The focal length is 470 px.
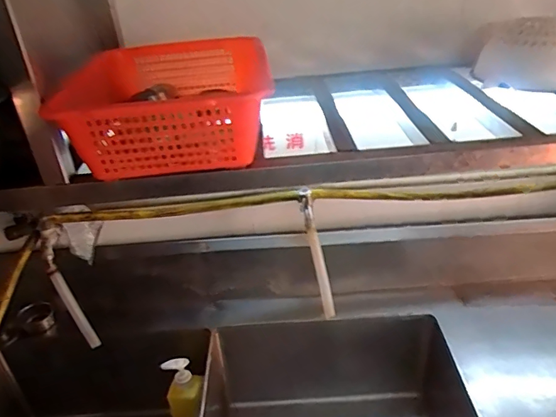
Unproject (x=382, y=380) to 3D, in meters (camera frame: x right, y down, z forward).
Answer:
(0.268, 0.438, 1.212)

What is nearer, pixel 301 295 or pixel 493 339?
pixel 493 339

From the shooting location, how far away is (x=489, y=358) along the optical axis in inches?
38.31

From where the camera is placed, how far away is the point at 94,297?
1.157m

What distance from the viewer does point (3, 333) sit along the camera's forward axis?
1076 millimetres

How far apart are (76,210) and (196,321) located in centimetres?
39.8

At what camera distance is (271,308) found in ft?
3.713

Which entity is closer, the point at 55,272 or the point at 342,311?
the point at 55,272

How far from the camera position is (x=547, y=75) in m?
0.791

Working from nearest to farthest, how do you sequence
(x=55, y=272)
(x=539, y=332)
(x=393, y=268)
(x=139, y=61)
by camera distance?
(x=139, y=61)
(x=55, y=272)
(x=539, y=332)
(x=393, y=268)

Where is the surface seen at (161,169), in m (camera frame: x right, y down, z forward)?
(-0.143, -0.047, 0.582)

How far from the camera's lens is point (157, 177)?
1.945 feet

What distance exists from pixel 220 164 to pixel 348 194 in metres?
0.486

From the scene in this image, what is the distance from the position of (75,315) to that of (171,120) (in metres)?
0.602

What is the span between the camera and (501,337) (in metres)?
1.014

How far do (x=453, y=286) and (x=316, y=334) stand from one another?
35.9cm

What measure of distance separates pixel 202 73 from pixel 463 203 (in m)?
0.635

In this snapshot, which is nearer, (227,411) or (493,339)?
(493,339)

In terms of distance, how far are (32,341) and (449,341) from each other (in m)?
0.930

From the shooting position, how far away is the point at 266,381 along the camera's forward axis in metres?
1.188

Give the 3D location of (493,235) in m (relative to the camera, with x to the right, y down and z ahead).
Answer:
(0.501, 0.064, 1.104)

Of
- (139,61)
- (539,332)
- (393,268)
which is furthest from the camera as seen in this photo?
(393,268)

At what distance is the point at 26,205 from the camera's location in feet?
2.016
